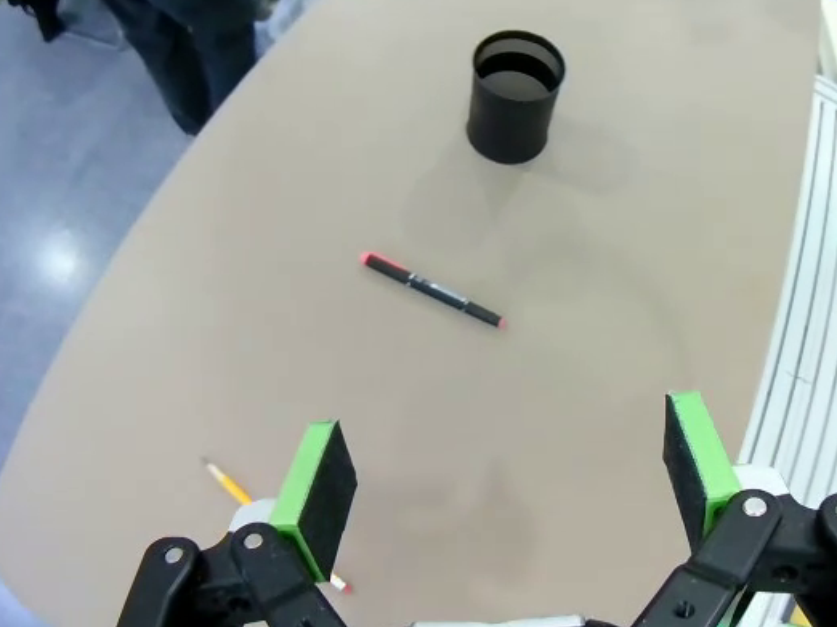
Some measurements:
> What is the maximum extent of the pen holder @ [518, 68]?
(A) 202 millimeters
(B) 125 millimeters
B
> Looking at the picture, what's the actual width of the pen holder @ [518, 68]?
(A) 125 millimeters
(B) 72 millimeters
B
> In the actual world, the yellow pencil @ [215, 472] is how far from the black pen @ [369, 257]?
(A) 228 millimeters
(B) 486 millimeters
A
> Who's farther from the camera here, the black pen @ [369, 257] or the yellow pencil @ [215, 472]?
(A) the black pen
(B) the yellow pencil
A
